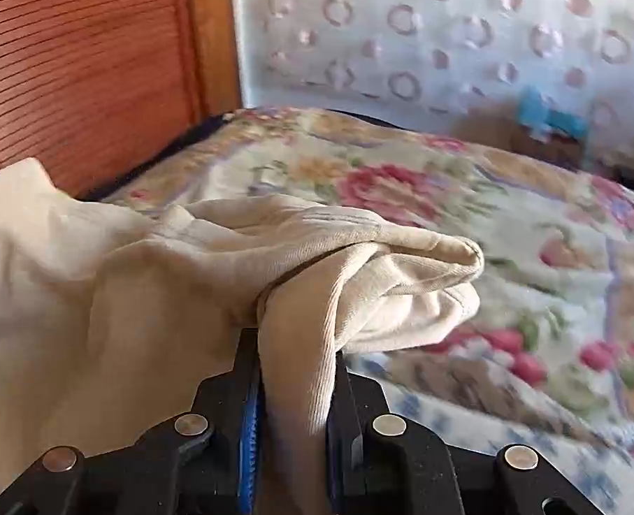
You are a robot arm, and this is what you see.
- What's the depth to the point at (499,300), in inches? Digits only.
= 29
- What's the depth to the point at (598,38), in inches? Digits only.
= 52
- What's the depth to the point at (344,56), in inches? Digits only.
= 75
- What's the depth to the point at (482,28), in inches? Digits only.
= 61
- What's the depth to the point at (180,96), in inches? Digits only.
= 47
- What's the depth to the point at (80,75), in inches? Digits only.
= 34
